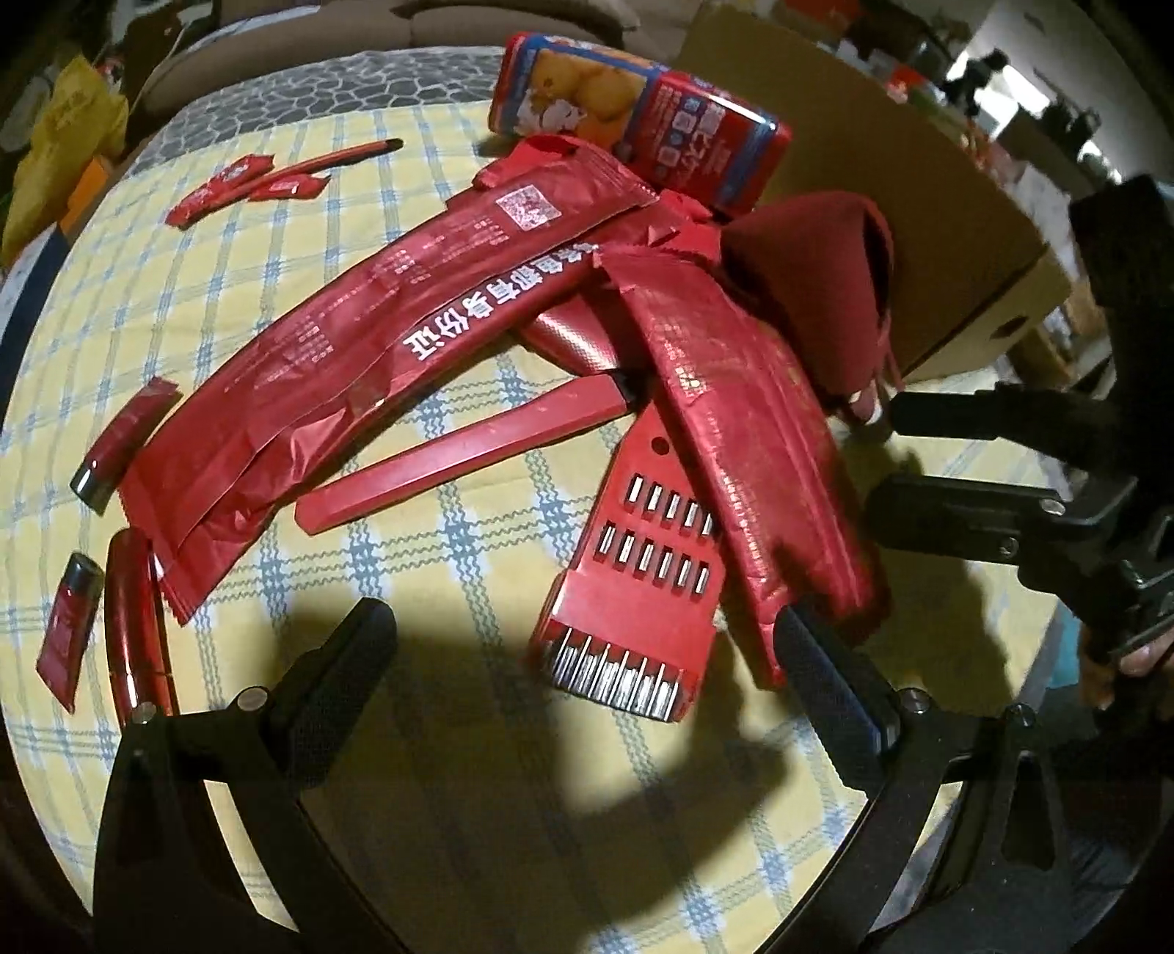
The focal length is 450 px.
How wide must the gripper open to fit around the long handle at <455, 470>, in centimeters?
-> 1.3cm
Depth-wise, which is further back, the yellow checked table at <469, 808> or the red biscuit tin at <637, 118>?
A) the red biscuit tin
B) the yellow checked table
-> A) the red biscuit tin
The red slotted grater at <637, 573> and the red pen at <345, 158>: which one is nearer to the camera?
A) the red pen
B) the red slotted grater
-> B) the red slotted grater
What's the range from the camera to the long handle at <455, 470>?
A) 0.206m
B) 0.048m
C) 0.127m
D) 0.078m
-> C) 0.127m
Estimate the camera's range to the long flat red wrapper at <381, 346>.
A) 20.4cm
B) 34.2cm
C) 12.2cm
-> C) 12.2cm
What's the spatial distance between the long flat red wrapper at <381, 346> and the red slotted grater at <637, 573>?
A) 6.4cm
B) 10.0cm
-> B) 10.0cm
